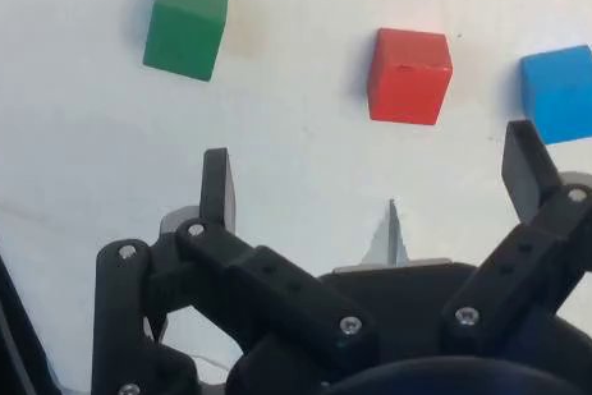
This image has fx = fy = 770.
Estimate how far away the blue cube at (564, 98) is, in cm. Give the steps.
Actual span ~ 6.5 cm
Edges: (556, 51), (572, 138)
Apparent span = sqrt((572 - 556)**2 + (138 - 51)**2) = 88 px
Distance = focal length * actual span / apparent span = 770 * 6.5 / 88 = 56.9 cm
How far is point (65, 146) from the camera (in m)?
0.66
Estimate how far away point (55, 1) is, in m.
0.57
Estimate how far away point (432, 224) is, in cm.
71.6
